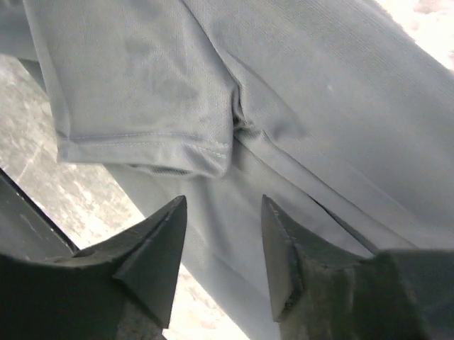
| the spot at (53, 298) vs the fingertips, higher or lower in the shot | Lower. |
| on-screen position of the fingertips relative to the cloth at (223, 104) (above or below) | Below. |
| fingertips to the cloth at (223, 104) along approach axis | 0.066 m. |
